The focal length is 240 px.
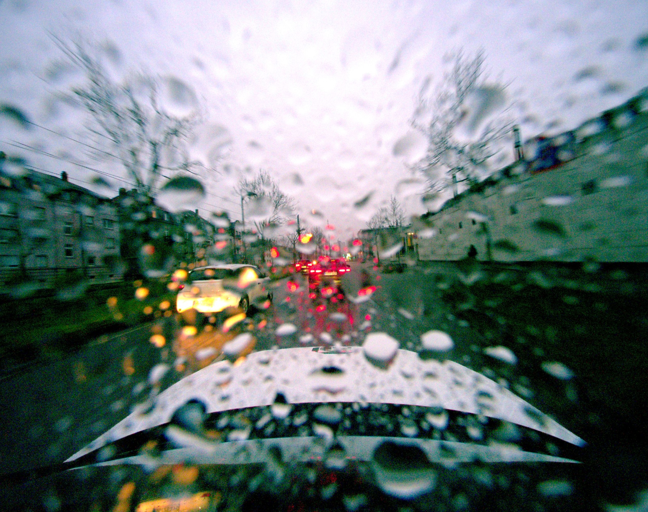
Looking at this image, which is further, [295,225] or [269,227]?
[295,225]

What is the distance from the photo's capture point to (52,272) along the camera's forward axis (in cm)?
3224

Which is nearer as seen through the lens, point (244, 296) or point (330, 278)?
point (244, 296)

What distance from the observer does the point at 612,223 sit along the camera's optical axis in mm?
10051

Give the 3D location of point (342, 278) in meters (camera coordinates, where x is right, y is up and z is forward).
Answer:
(0.53, -0.92, 9.43)

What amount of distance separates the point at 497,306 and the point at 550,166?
2933mm

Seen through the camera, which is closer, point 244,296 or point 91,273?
point 244,296

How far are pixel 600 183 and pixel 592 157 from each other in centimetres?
1077

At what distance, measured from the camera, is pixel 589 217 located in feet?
36.0

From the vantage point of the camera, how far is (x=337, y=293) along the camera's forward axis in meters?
9.42

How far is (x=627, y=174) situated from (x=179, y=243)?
65820mm

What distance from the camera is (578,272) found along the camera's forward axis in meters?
10.1

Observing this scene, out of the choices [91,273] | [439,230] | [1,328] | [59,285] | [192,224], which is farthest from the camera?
[192,224]

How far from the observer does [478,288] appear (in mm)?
7423

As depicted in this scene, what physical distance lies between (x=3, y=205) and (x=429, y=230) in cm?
5078

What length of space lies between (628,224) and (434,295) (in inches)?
343

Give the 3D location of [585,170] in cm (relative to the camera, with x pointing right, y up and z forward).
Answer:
(356, 115, 336)

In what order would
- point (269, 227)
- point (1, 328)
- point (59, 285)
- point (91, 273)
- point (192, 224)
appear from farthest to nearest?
point (192, 224) > point (91, 273) > point (59, 285) > point (269, 227) > point (1, 328)

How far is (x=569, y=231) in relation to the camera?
39.2ft

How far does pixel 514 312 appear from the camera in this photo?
4548 millimetres

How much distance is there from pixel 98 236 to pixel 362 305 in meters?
49.2

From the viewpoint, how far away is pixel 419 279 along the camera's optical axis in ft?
42.1

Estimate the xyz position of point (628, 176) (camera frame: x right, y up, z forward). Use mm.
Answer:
(11519, 2947, 9323)
